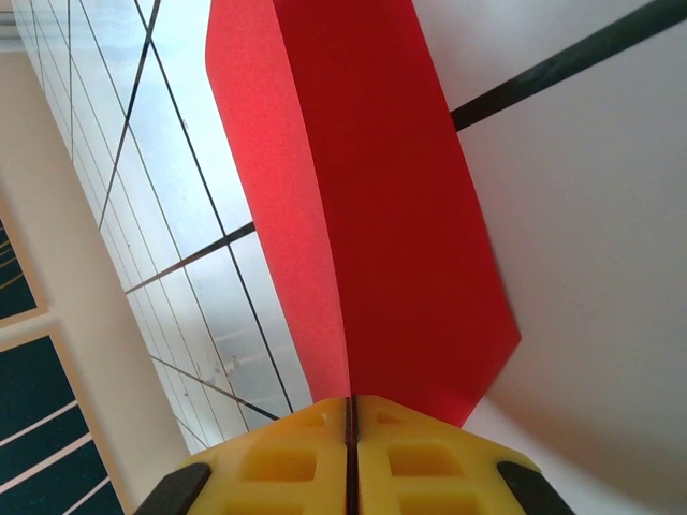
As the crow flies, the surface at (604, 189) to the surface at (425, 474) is 5.4 cm.
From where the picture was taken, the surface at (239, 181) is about 16.7 cm away.
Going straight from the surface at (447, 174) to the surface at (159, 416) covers 70.6 cm.
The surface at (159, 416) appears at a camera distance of 66.0 cm.
